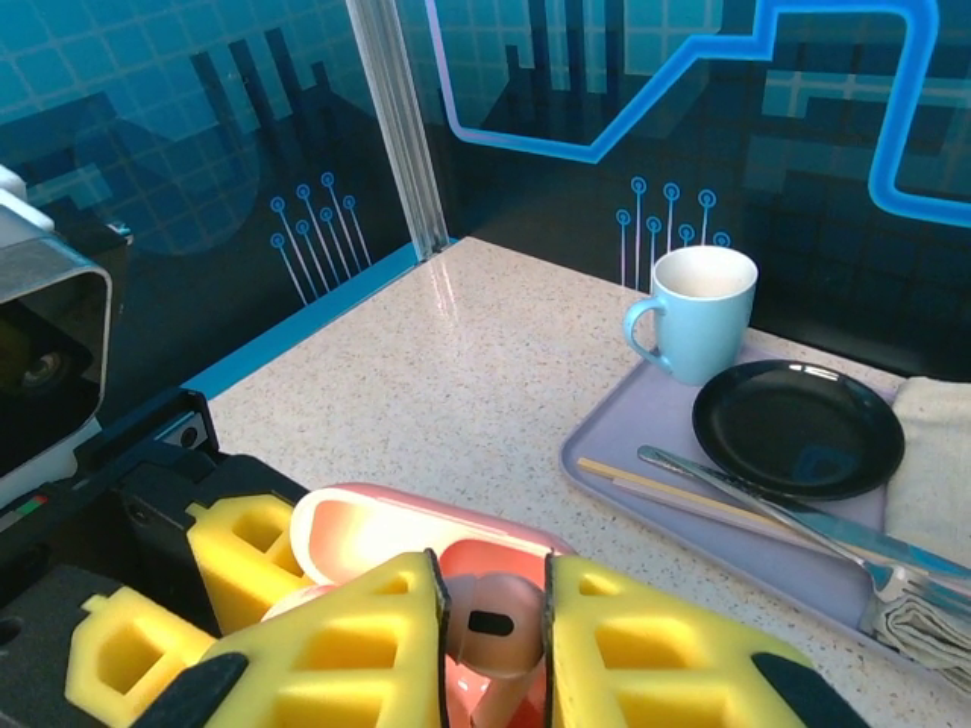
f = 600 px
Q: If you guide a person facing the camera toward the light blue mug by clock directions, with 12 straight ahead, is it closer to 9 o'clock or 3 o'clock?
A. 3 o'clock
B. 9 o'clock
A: B.
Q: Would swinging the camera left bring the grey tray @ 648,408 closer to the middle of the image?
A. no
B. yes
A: A.
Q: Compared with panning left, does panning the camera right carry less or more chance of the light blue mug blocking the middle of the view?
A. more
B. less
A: A.
